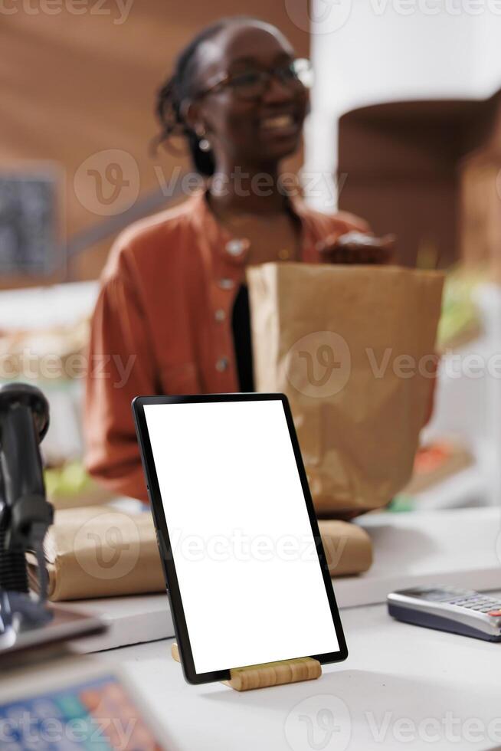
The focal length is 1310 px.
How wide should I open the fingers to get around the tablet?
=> About 15 centimetres.
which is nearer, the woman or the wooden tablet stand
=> The wooden tablet stand.
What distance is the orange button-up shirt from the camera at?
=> About 179 centimetres.
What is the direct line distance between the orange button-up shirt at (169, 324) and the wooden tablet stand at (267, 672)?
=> About 73 centimetres.
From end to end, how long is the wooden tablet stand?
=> About 13 centimetres.
